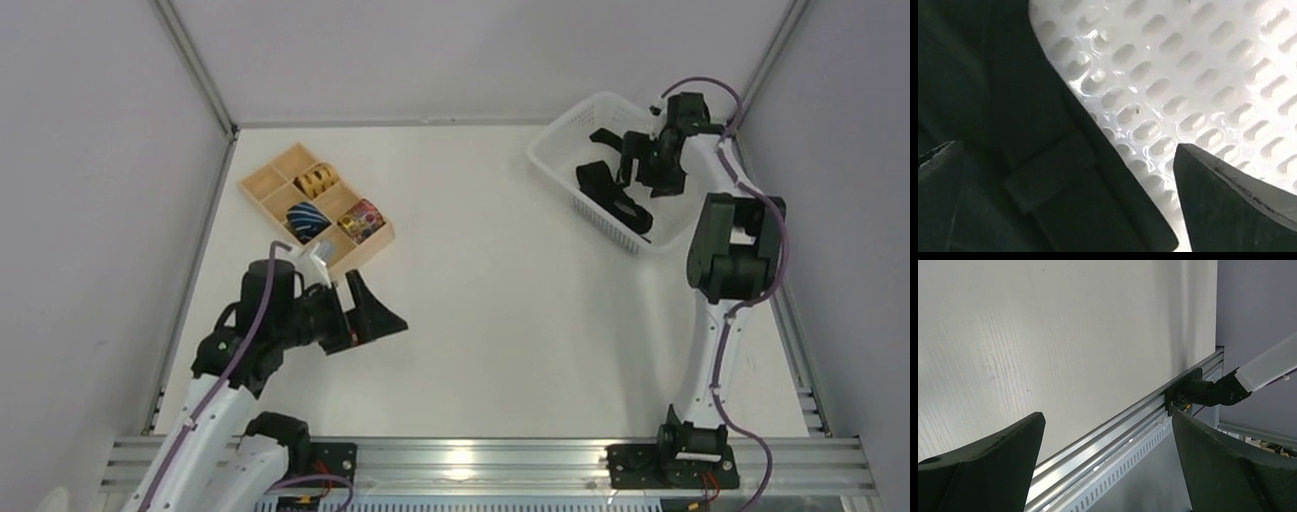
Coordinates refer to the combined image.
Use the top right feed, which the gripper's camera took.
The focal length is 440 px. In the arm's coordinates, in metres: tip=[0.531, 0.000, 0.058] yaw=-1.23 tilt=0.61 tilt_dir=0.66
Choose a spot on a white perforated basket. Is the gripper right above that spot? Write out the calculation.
White perforated basket: pixel (1244, 33)
Where the gripper would land: (1075, 113)
Error right in the image ≈ 0.059 m
Error up in the image ≈ 0.029 m
Image right, in the arm's axes = (cos(yaw), sin(yaw)) = (cos(-1.23), sin(-1.23)) = (0.334, -0.942)
Image up, in the arm's axes = (-sin(yaw), cos(yaw)) = (0.942, 0.334)
Move = error right * image right + error up * image up = 0.059 * (0.334, -0.942) + 0.029 * (0.942, 0.334) = (0.047, -0.046) m
Goal = tip + move = (0.531, 0.000) + (0.047, -0.046) = (0.578, -0.046) m
Distance to move = sqrt(0.047^2 + (-0.046)^2) = 0.066 m
Lined up (within 0.02 m)? 0.066 >= 0.02, so no
